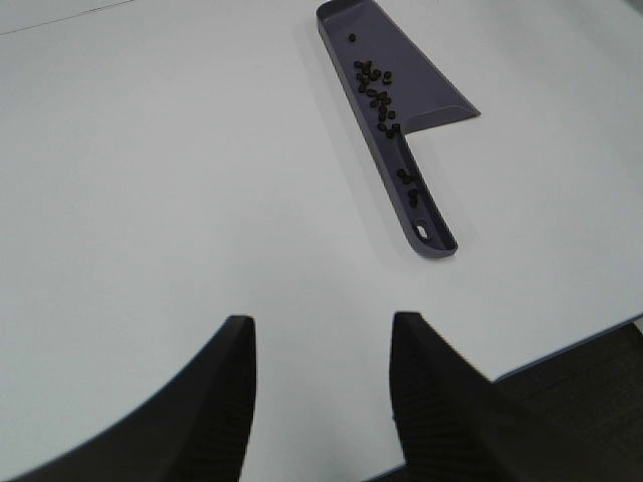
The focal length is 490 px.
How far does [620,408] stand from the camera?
0.94 m

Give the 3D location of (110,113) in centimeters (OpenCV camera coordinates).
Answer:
(-21.1, -10.6, 50.3)

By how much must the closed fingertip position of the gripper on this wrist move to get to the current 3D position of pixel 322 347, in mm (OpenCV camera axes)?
(2, 60, 233)

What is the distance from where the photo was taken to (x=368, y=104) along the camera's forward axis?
493 millimetres

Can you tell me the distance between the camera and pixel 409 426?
10.2cm

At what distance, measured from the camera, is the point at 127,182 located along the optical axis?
1.482 ft

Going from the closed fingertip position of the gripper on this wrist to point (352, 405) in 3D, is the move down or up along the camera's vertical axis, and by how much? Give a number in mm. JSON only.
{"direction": "down", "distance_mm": 91}

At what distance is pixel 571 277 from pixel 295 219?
218mm

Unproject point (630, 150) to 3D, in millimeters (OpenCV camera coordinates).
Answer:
(276, -61, 445)

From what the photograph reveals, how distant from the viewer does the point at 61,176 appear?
46.0cm

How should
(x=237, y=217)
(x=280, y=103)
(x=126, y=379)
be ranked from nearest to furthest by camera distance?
(x=126, y=379) < (x=237, y=217) < (x=280, y=103)

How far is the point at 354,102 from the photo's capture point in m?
0.47

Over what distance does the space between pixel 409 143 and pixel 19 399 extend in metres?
0.37

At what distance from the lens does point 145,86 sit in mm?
524

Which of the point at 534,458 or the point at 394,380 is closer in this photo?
the point at 534,458

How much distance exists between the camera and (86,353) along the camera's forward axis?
1.187 ft

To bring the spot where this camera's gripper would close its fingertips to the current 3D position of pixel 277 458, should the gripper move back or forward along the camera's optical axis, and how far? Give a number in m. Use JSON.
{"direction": "forward", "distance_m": 0.193}

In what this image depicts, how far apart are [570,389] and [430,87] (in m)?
0.76

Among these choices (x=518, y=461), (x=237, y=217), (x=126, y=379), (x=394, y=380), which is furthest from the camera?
(x=237, y=217)

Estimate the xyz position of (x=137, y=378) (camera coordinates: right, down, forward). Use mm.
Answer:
(-127, 111, 349)

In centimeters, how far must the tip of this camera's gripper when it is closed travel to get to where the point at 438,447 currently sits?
4.3

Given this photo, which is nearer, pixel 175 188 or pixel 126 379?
pixel 126 379

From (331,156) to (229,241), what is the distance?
125 mm

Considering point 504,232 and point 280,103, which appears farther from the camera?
point 280,103

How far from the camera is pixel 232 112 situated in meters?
0.50

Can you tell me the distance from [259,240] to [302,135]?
123mm

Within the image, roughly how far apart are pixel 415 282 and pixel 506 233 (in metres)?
0.09
